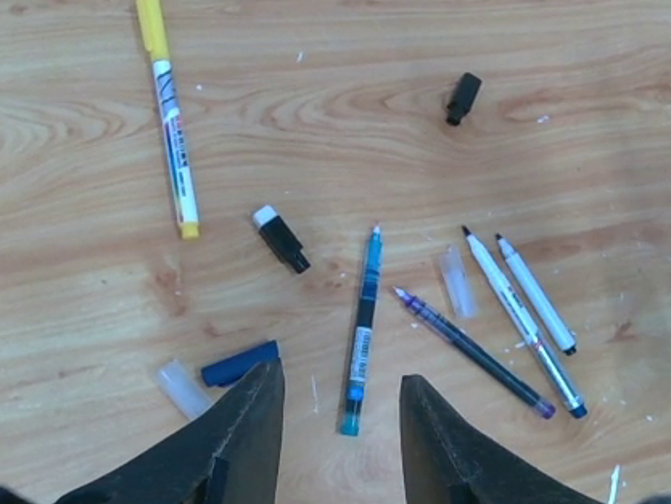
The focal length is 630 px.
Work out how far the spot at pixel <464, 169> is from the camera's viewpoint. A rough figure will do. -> 0.40 metres.
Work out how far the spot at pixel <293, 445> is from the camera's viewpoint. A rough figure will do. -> 0.33 metres.
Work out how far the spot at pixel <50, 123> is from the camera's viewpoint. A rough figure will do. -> 0.34 metres.
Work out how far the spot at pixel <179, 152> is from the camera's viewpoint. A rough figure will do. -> 0.34 metres.
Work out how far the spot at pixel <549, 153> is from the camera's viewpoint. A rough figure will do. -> 0.42 metres.
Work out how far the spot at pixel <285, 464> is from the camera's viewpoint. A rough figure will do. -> 0.33 metres.
